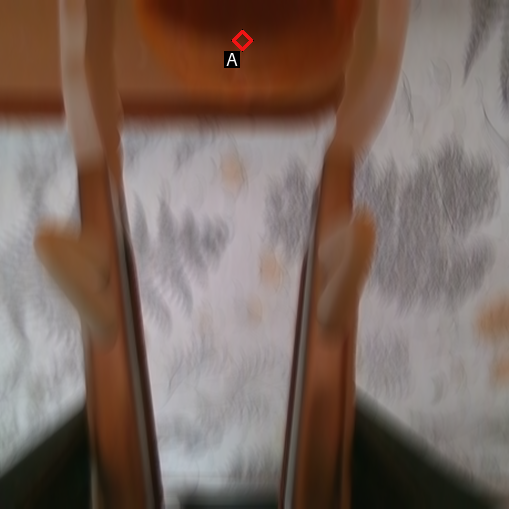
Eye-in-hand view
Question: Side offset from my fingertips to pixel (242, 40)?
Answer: From here, 0.9 cm to the right.

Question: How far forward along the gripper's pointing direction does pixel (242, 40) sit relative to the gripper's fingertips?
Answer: That'd be 9.8 cm.

